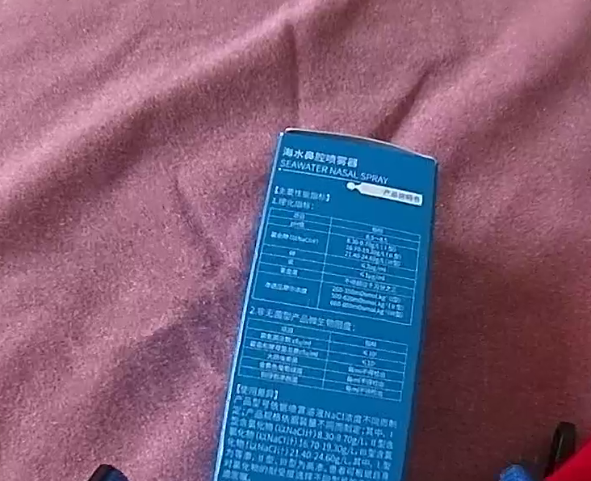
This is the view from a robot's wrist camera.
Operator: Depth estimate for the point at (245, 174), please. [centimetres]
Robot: Somewhere near 16.5 cm.
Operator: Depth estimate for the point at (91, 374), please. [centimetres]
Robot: Somewhere near 13.9 cm.
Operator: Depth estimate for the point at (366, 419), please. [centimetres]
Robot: Somewhere near 9.5 cm.
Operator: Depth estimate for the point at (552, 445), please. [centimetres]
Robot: Somewhere near 14.0 cm.
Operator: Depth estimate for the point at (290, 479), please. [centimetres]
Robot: Somewhere near 9.0 cm.
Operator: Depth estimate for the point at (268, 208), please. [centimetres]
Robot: Somewhere near 11.2 cm.
